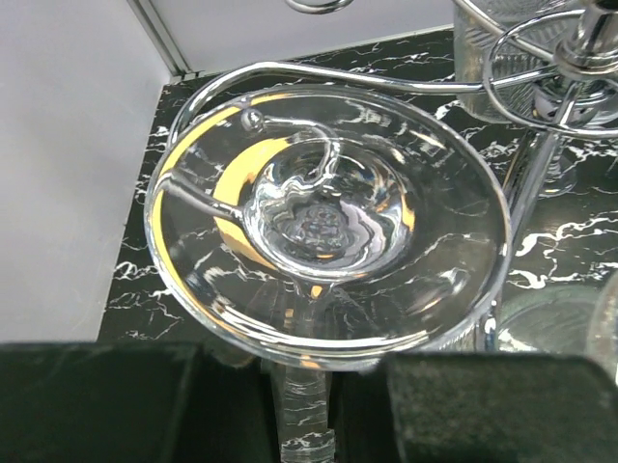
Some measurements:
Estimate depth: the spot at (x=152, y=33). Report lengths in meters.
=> roughly 0.666 meters
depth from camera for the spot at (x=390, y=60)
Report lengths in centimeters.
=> roughly 60.2 centimeters
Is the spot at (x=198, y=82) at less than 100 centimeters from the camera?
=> yep
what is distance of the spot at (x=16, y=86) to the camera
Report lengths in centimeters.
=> roughly 40.3 centimeters
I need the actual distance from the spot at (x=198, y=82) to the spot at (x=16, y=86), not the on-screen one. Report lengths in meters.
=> roughly 0.327 meters
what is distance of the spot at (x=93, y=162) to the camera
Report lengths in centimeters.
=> roughly 50.5 centimeters
